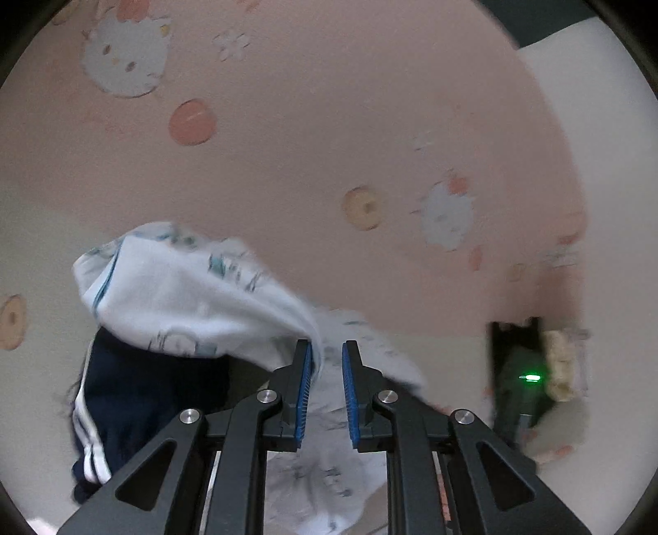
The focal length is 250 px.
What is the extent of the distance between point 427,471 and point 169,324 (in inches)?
5.10

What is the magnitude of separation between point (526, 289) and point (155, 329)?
0.81 meters

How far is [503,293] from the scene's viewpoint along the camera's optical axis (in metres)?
0.53

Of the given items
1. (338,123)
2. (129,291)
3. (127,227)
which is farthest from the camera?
(338,123)

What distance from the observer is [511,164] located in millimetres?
357

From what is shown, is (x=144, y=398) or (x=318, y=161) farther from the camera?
(x=318, y=161)

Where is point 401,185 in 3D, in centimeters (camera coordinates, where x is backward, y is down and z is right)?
(-34.5, -13.7, 11.0)

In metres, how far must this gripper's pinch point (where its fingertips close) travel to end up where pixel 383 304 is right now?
0.23

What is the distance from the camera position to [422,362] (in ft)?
1.17

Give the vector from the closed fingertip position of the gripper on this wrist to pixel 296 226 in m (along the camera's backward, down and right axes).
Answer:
(-0.166, -0.096, -0.037)

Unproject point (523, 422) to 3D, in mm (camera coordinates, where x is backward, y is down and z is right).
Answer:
(-360, 314, 427)

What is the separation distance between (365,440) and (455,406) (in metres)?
0.41

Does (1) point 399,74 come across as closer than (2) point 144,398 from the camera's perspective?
No

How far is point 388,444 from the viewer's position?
2.65 inches

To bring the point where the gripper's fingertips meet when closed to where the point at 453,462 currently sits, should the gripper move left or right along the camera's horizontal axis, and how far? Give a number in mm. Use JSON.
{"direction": "right", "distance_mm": 38}

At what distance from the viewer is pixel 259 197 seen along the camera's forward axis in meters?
0.28

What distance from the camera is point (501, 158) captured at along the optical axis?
1.141ft

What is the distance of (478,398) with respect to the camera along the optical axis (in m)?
0.40

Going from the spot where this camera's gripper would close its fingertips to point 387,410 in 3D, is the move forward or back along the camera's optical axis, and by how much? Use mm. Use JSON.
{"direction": "back", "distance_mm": 58}

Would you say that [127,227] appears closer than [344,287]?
Yes

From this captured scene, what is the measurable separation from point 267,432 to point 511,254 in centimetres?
64.2

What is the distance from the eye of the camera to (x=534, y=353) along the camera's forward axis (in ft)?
1.44

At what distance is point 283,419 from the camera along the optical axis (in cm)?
7.3

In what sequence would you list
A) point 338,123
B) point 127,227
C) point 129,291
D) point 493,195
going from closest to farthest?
1. point 129,291
2. point 127,227
3. point 338,123
4. point 493,195

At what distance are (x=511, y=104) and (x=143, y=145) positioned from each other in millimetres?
539

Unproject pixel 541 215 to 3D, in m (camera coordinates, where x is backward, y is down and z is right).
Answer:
(-0.447, -0.156, 0.532)

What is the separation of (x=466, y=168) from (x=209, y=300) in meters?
0.43
